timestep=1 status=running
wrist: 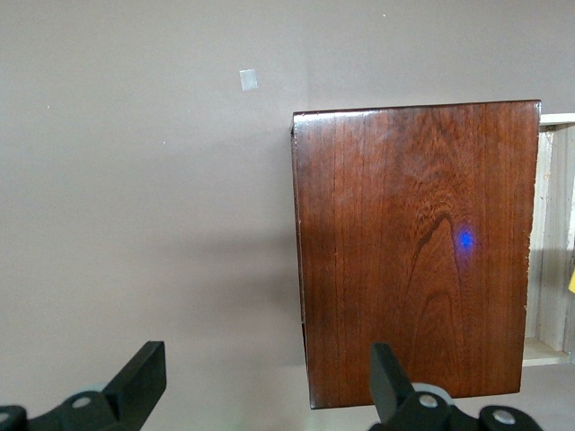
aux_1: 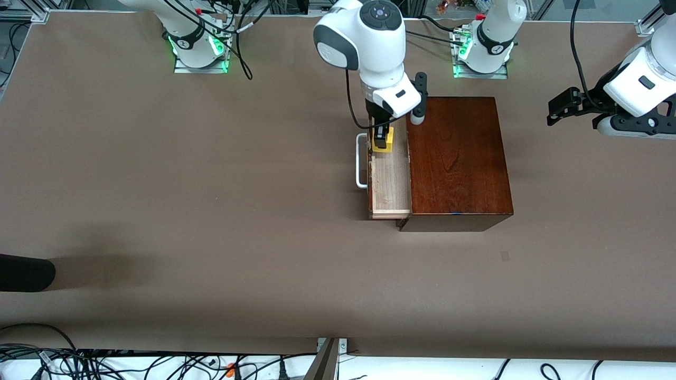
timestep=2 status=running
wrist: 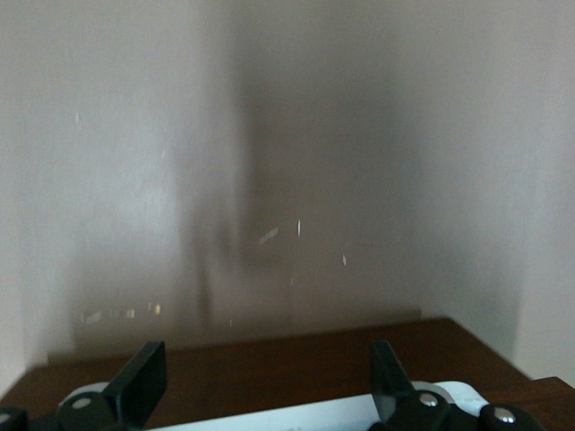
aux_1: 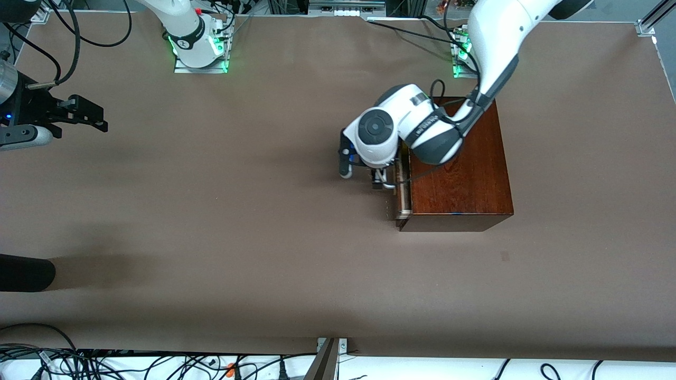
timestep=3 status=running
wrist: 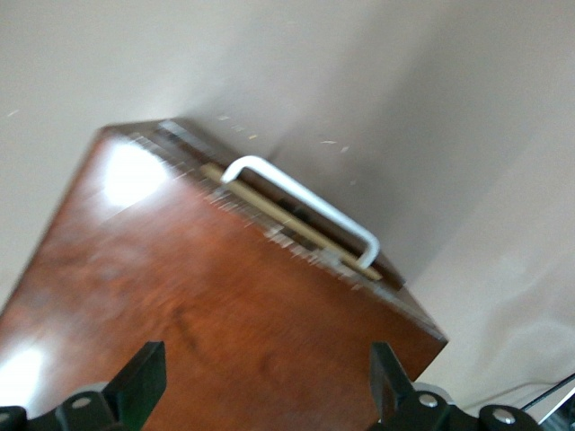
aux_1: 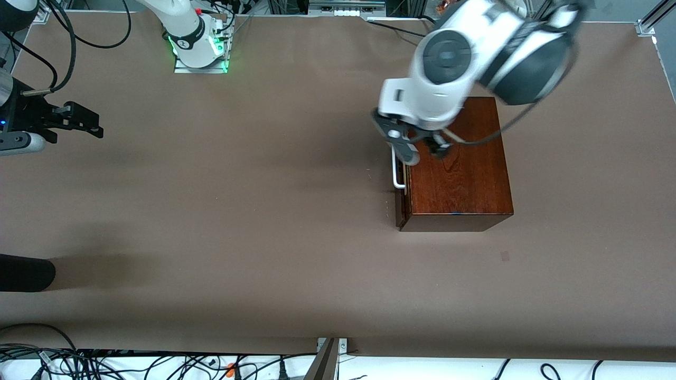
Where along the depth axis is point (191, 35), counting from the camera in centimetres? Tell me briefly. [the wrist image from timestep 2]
Point (191, 35) sits about 22.7 cm away.

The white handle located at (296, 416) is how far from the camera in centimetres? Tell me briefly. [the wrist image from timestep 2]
Depth: 17.6 cm.

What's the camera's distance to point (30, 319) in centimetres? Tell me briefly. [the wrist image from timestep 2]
I'd say 24.4 cm.

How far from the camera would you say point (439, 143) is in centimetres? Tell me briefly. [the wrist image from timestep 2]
Somewhere near 27.7 cm.

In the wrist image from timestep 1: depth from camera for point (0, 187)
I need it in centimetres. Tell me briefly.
55.9 cm or so.

